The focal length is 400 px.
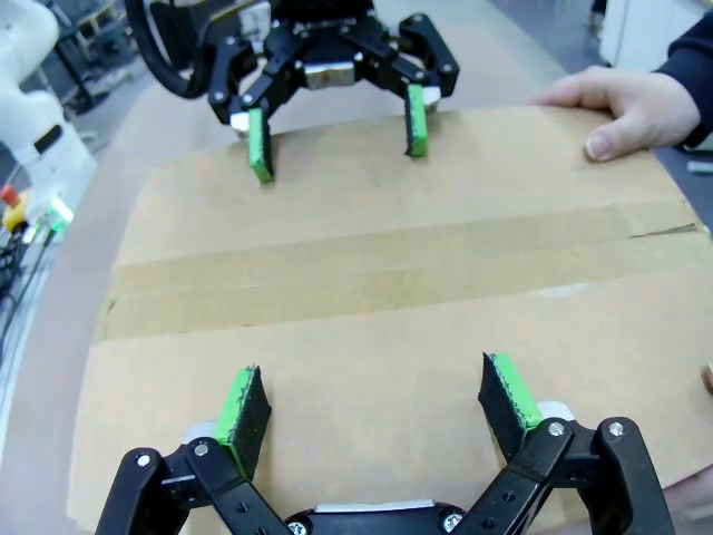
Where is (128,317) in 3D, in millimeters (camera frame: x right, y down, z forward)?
(-111, 21, 175)

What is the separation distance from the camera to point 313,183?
21.4 centimetres

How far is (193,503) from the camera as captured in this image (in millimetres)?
92

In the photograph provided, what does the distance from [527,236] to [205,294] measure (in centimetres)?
15.1

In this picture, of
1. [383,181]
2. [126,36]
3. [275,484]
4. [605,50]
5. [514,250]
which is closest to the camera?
[275,484]

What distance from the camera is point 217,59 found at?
0.219m

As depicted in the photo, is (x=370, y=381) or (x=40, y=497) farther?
(x=40, y=497)

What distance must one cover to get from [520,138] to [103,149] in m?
2.528

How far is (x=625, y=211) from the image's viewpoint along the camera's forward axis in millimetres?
180

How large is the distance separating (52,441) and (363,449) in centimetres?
29.7

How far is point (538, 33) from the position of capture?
7.393 feet

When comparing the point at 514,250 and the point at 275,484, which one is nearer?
the point at 275,484

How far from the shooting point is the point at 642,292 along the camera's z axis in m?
0.152

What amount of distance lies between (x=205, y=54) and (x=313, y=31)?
73 mm

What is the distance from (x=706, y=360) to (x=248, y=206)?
0.237m

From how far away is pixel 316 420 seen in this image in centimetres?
13.9

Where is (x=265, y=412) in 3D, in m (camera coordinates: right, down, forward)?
(-0.033, 0.049, 0.135)

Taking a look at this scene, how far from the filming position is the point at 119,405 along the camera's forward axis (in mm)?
148

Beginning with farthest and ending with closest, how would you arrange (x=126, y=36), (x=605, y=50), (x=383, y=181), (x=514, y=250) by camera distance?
(x=126, y=36), (x=605, y=50), (x=383, y=181), (x=514, y=250)

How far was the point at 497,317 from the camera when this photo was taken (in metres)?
0.156

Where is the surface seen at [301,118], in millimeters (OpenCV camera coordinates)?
(-69, -185, 464)

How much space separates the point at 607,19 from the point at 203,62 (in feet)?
8.746
